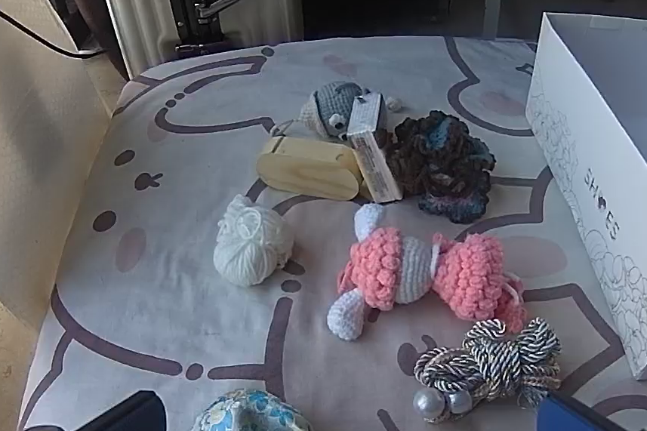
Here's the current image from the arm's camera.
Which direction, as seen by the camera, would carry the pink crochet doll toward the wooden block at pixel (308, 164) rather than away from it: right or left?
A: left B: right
A
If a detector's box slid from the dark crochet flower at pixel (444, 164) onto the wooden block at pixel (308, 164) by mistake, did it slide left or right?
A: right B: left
B
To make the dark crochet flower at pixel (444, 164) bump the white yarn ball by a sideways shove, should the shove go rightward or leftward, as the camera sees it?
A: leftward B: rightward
A
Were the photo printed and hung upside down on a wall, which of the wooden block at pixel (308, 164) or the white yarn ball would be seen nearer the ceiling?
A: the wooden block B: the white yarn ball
B
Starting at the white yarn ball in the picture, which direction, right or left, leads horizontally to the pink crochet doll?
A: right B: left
A
